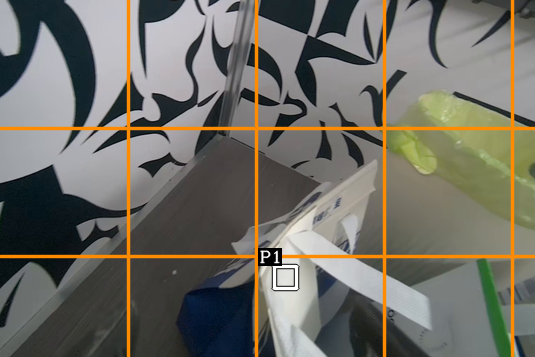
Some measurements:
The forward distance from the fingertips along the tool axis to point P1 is 59 millimetres.
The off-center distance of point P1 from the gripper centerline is 32 millimetres right.
